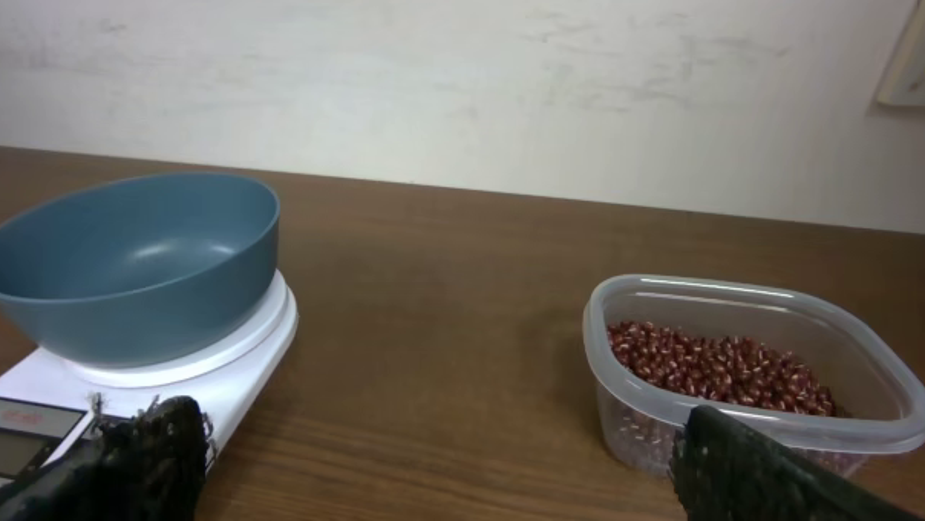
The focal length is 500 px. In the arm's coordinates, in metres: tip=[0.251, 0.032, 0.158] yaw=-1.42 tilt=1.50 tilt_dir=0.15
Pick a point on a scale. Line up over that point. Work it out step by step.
Scale: at (28, 419)
Spot straight below the gripper: below the image
Gap right in the image ≈ -0.234 m
Gap up in the image ≈ 0.127 m
Image right, in the arm's axes = (cos(yaw), sin(yaw)) = (cos(-1.42), sin(-1.42)) = (0.150, -0.989)
Image up, in the arm's axes = (-sin(yaw), cos(yaw)) = (0.989, 0.150)
Move = gap right * image right + gap up * image up = -0.234 * (0.150, -0.989) + 0.127 * (0.989, 0.150) = (0.091, 0.250) m
Goal = tip + move = (0.251, 0.032) + (0.091, 0.250) = (0.342, 0.282) m
Length of the move = sqrt(0.091^2 + 0.250^2) = 0.266 m
Lined up before the move (within 0.02 m)? 0.266 >= 0.02, so no
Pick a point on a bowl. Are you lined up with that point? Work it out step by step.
Bowl: at (126, 270)
Spot straight below the gripper: below the image
Gap right in the image ≈ -0.238 m
Gap up in the image ≈ 0.243 m
Image right, in the arm's axes = (cos(yaw), sin(yaw)) = (cos(-1.42), sin(-1.42)) = (0.150, -0.989)
Image up, in the arm's axes = (-sin(yaw), cos(yaw)) = (0.989, 0.150)
Move = gap right * image right + gap up * image up = -0.238 * (0.150, -0.989) + 0.243 * (0.989, 0.150) = (0.205, 0.272) m
Goal = tip + move = (0.251, 0.032) + (0.205, 0.272) = (0.456, 0.304) m
Length of the move = sqrt(0.205^2 + 0.272^2) = 0.341 m
Lined up (within 0.02 m)? 0.341 >= 0.02, so no
